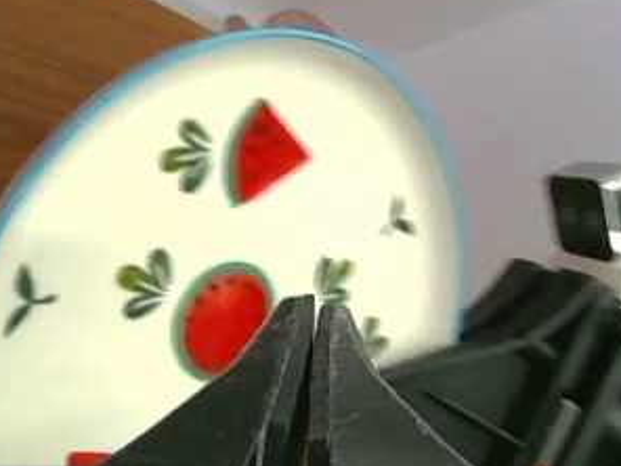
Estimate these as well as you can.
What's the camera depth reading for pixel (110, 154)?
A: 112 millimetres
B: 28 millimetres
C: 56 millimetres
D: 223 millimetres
D
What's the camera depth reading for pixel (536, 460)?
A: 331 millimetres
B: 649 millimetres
A
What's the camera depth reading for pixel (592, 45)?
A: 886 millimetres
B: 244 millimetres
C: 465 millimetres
A
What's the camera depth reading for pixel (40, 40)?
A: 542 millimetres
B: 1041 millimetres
A
